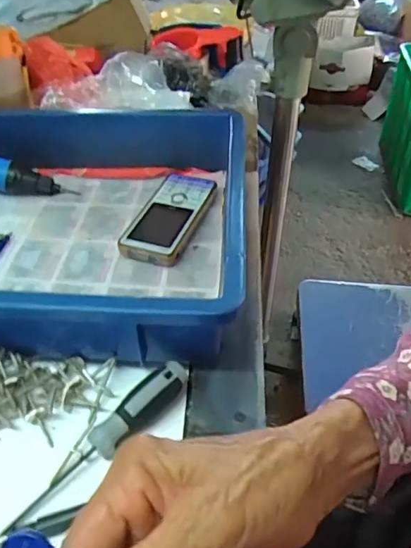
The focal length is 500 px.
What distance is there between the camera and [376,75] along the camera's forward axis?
8.103ft

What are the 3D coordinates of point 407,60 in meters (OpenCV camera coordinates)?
(0.746, -0.787, 1.852)

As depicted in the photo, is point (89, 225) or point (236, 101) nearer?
point (89, 225)

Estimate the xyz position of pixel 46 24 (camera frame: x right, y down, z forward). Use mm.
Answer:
(-248, -390, 770)

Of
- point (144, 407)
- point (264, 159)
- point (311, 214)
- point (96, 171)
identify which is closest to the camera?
point (144, 407)

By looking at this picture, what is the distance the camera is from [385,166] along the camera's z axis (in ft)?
6.673

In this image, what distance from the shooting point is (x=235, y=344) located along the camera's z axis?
0.374 m

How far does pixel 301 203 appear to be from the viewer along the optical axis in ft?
6.090

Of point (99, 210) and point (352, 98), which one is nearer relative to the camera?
point (99, 210)

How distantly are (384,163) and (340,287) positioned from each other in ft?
3.287

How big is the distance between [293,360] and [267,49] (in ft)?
2.263

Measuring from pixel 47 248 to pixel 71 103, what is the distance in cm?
18.3

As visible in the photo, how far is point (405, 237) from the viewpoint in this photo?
1.634 m

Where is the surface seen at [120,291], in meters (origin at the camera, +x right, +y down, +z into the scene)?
(-0.073, 0.015, 0.419)

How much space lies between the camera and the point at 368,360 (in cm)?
108.9

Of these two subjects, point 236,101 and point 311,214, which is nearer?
point 236,101

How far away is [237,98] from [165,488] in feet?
2.130

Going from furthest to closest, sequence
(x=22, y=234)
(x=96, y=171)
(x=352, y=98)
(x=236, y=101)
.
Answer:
(x=352, y=98) → (x=236, y=101) → (x=96, y=171) → (x=22, y=234)

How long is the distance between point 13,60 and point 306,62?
0.396 m

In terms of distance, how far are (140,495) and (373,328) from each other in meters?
1.054

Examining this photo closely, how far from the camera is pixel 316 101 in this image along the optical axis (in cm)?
277.3

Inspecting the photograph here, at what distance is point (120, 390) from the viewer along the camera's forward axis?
0.354 m

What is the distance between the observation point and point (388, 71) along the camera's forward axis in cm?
236.8
